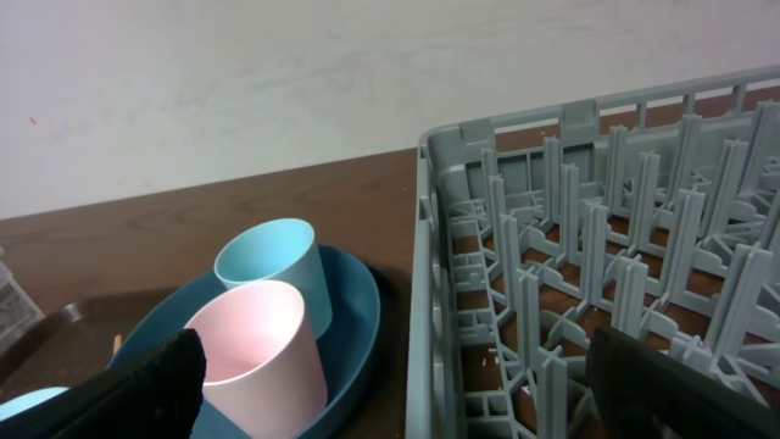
Which way should I slide the crop box to centre the pink cup at (263, 384), right or left?
=> left
Turned upside down by a half turn, would the image show the pink cup at (263, 384) in its right half?
=> yes
